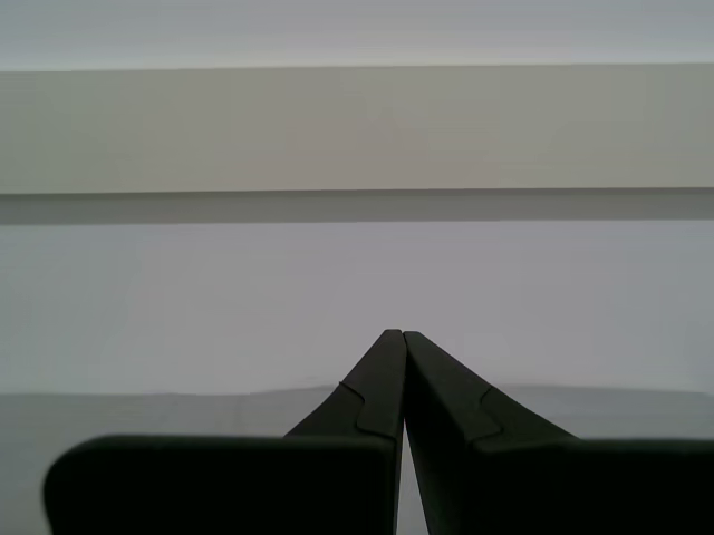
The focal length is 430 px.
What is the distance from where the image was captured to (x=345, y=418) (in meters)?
0.062

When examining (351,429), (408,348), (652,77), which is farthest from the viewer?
(652,77)

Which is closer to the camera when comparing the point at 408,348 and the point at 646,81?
the point at 408,348

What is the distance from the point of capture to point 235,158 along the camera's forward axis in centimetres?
35.5

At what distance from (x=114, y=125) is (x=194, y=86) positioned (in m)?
0.076

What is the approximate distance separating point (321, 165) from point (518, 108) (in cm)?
16.2

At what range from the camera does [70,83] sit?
1.093ft

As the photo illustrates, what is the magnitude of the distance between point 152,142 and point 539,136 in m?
0.313

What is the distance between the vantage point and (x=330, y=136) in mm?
346

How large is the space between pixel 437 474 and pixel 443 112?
1.021ft

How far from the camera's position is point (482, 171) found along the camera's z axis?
1.171 feet

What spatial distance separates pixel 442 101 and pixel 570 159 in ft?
0.385

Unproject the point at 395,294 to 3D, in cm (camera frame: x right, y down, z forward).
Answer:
(2.9, 2.3, 40.2)

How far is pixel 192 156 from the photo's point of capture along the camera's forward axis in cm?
35.4

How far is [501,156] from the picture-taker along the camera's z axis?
13.85 inches

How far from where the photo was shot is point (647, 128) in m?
0.340

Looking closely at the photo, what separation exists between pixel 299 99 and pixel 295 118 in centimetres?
1.5

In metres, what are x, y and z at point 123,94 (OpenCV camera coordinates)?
(-0.188, -0.137, 0.334)

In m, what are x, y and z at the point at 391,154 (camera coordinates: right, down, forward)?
(0.022, -0.094, 0.352)

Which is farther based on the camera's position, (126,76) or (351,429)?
(126,76)

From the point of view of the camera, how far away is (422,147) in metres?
0.349

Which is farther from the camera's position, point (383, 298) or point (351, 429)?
point (383, 298)

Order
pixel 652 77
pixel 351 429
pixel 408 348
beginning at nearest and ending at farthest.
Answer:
1. pixel 351 429
2. pixel 408 348
3. pixel 652 77
